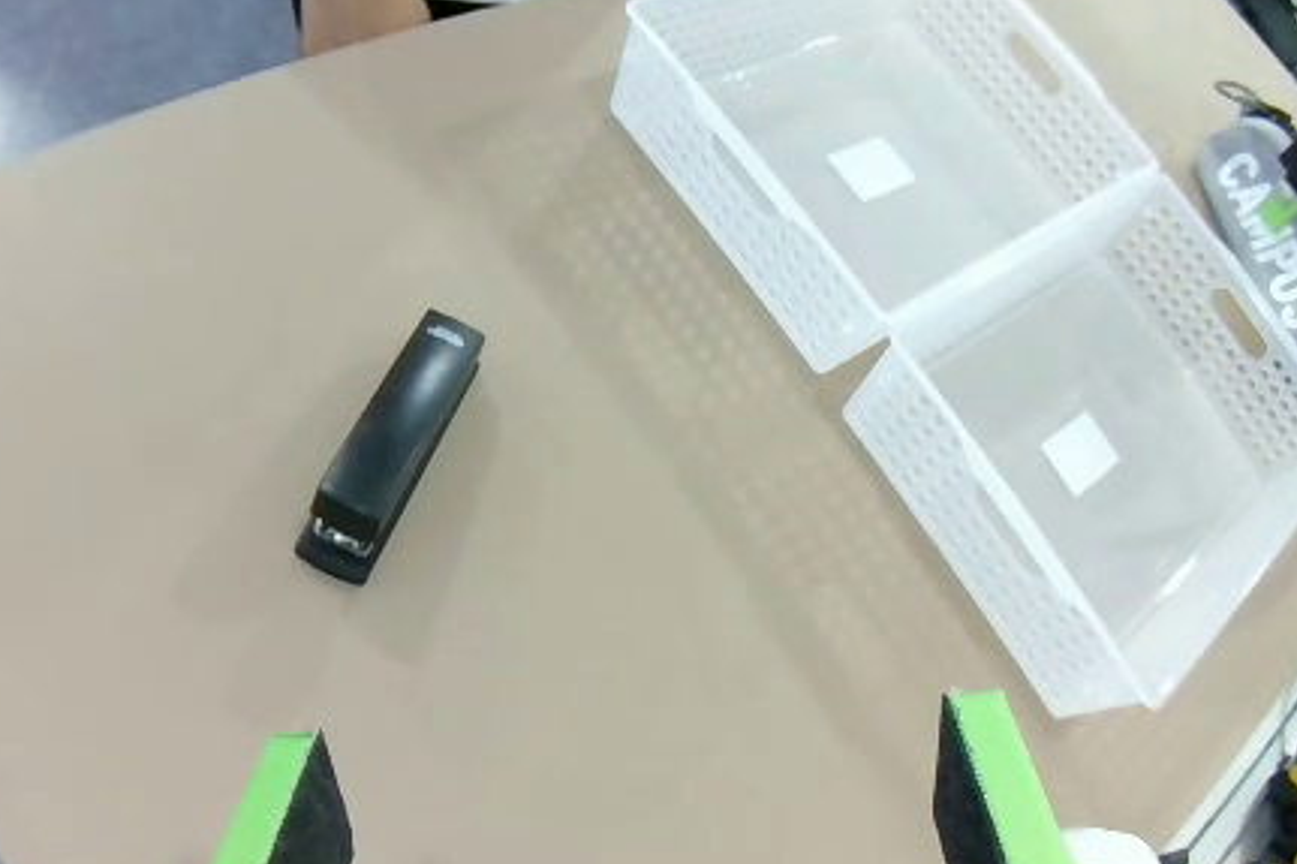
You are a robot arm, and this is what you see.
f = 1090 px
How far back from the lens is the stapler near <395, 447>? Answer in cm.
42.0 centimetres
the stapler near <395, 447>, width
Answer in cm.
3.3 centimetres
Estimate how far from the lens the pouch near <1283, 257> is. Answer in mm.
663 millimetres
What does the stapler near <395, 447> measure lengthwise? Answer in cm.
12.0 centimetres
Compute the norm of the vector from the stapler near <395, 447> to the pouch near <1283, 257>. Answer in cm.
66.6 centimetres
